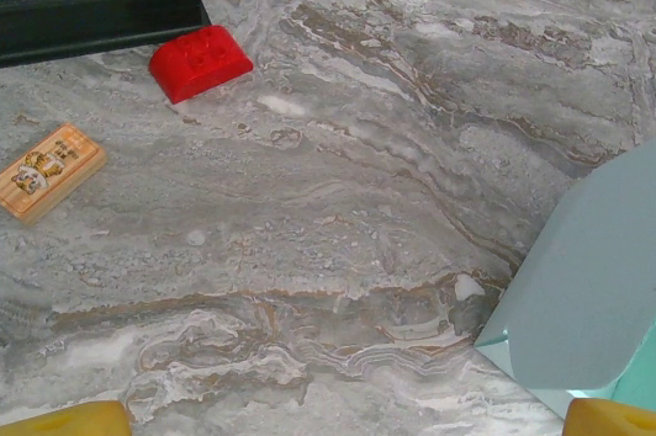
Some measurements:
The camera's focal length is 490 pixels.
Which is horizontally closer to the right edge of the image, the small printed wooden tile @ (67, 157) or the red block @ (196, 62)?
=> The red block
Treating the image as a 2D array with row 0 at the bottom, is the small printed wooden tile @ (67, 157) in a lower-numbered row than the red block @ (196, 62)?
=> Yes
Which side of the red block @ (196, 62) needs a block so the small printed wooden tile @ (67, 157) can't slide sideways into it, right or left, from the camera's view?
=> Left
